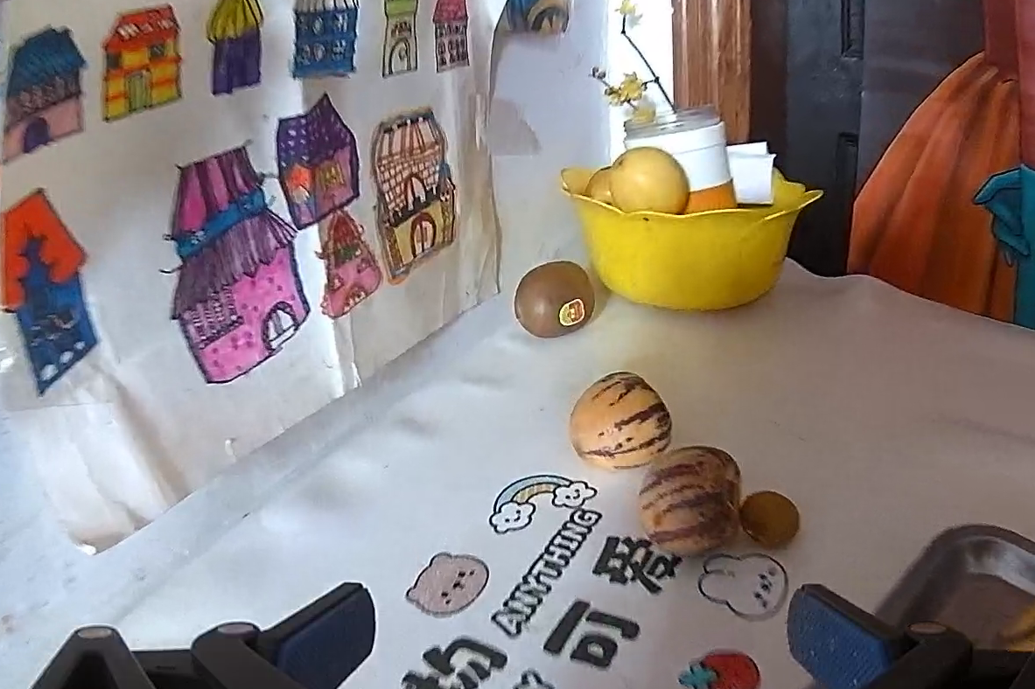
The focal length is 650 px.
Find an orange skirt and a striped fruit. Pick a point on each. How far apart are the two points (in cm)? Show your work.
Orange skirt: pixel (922, 234), depth ≈ 73.0 cm
Striped fruit: pixel (620, 423), depth ≈ 32.7 cm
Difference across the image ≈ 49.3 cm
Depth difference = 73.0 - 32.7 = 40.3 cm
Straight-line distance = √(difference across the image² + depth difference²) = √(49.3² + 40.3²) = 63.7 cm
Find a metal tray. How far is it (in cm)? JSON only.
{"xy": [975, 577], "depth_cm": 26.8}
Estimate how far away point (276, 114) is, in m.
0.272
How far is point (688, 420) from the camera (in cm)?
39.5
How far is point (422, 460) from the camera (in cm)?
36.5
